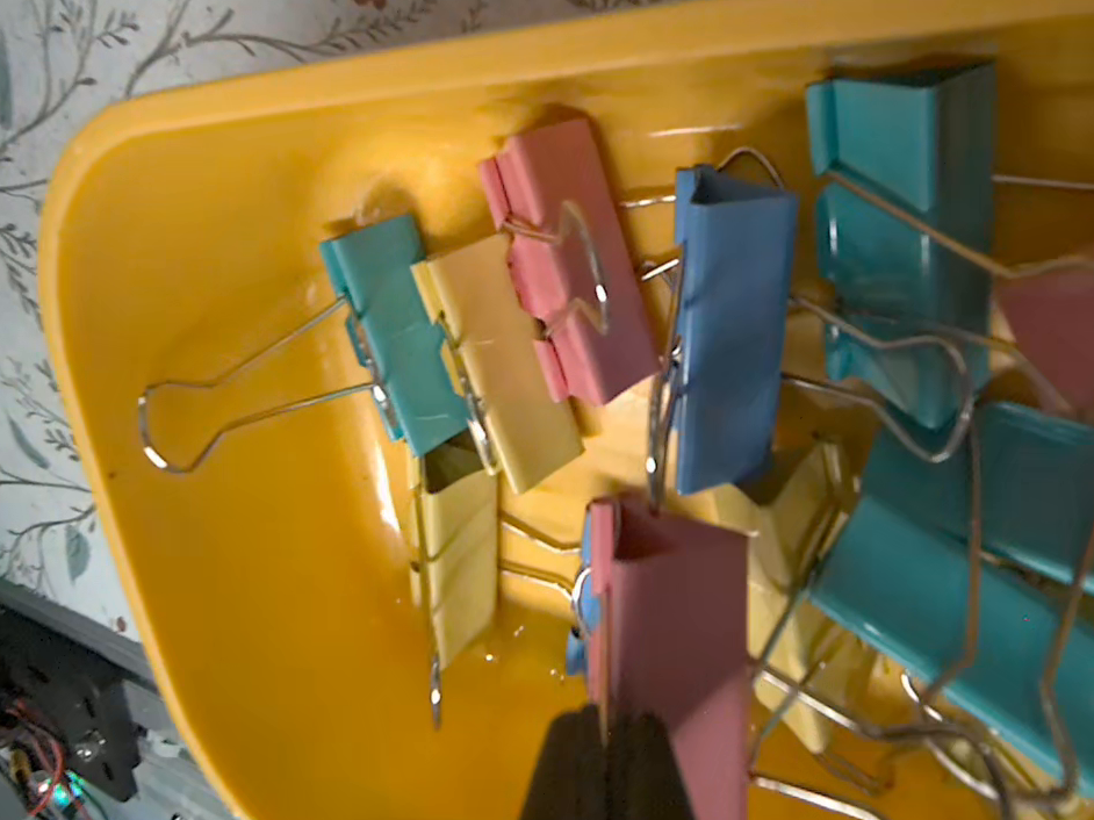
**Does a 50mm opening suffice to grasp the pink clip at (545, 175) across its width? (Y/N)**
Y

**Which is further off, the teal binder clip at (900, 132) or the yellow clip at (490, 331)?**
yellow clip

